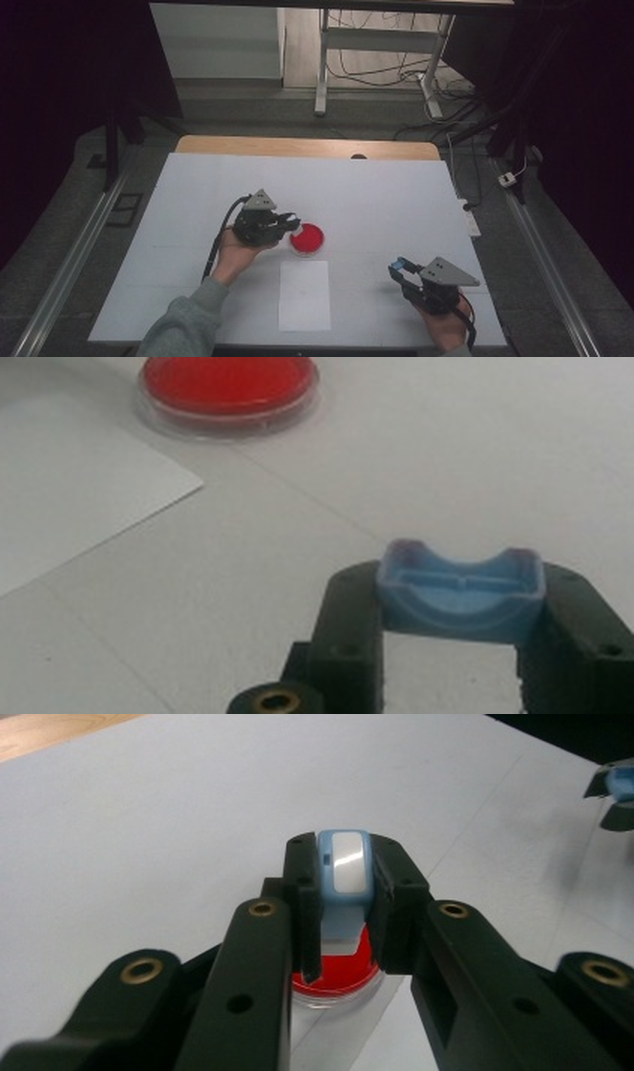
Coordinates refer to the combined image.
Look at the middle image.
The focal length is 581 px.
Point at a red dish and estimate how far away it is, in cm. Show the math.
Position in the image: (230, 371)
Edge pixels: (142, 373), (313, 373)
Span in the image = 313 − 142 = 171 px
Physical span ≈ 7.5 cm
Distance from the camera = focal length × physical span / span in the image = 581 × 7.5 / 171 = 25.5 cm
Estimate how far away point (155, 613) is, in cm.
17.9
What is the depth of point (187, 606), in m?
0.182
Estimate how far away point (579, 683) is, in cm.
6.7
